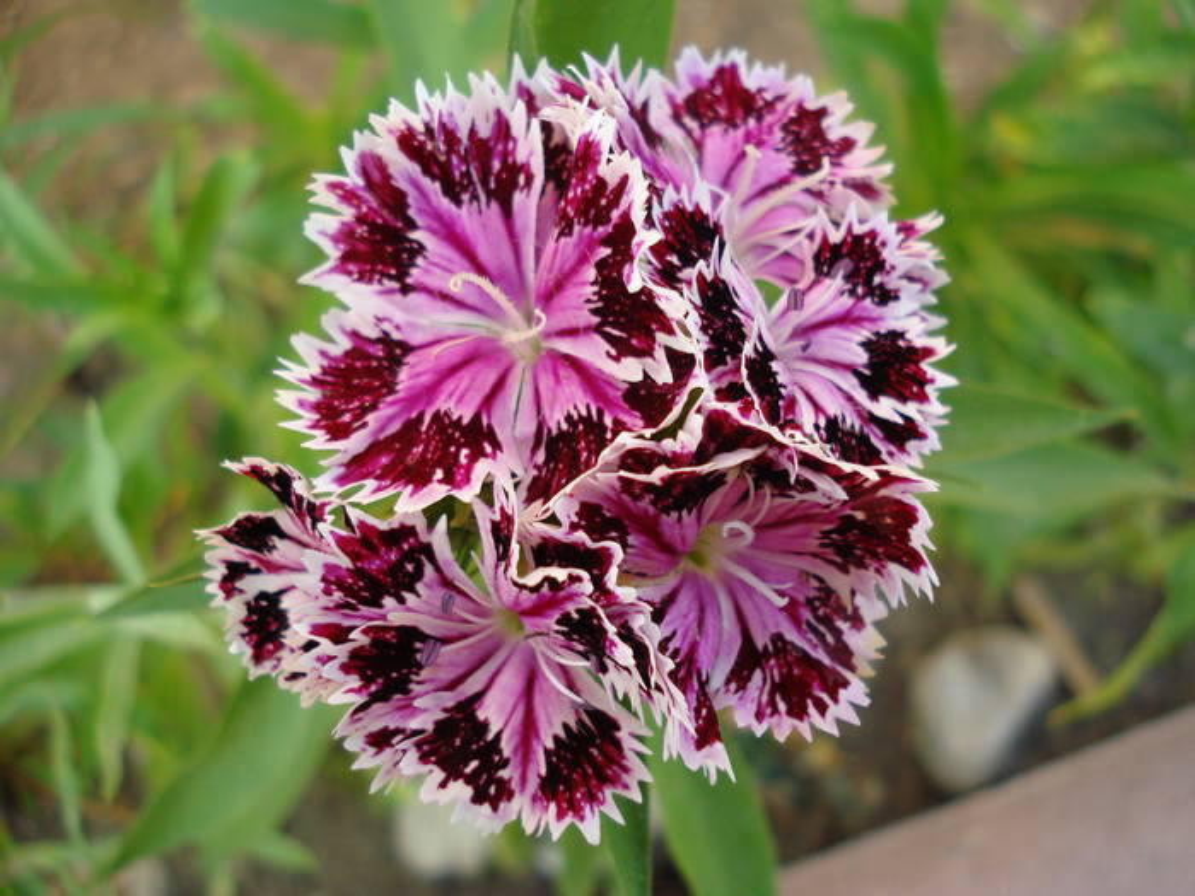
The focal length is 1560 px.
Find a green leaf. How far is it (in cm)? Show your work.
Location: (1050, 482)
Endpoints: (941, 483), (1170, 480)
Size in the image = sqrt((1170 - 941)**2 + (483 - 480)**2) = 229 px
Real size ~ 2.8 cm
Distance = focal length * real size / size in the image = 1560 * 2.8 / 229 = 19.1 cm
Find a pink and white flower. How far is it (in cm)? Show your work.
Location: (456, 654)
Endpoints: (210, 538), (644, 746)
Size in the image = sqrt((644 - 210)**2 + (746 - 538)**2) = 481 px
Real size ~ 3.8 cm
Distance = focal length * real size / size in the image = 1560 * 3.8 / 481 = 12.3 cm
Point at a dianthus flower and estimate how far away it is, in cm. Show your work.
Location: (600, 432)
Endpoints: (388, 780), (791, 77)
Size in the image = sqrt((791 - 388)**2 + (780 - 77)**2) = 810 px
Real size ~ 6.4 cm
Distance = focal length * real size / size in the image = 1560 * 6.4 / 810 = 12.3 cm
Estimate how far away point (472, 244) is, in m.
0.128
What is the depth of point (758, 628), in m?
0.127
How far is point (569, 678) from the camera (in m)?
0.123
